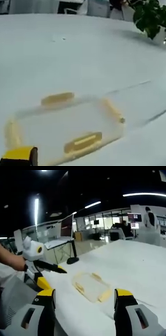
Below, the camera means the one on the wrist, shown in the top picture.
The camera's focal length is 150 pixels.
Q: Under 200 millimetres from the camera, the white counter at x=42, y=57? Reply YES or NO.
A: NO
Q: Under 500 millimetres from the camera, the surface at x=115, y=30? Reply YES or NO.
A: NO
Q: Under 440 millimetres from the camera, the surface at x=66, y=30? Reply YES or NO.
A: NO
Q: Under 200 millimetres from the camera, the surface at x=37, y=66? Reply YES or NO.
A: NO
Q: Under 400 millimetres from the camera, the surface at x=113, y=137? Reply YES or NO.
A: YES
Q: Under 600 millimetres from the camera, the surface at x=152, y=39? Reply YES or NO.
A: NO
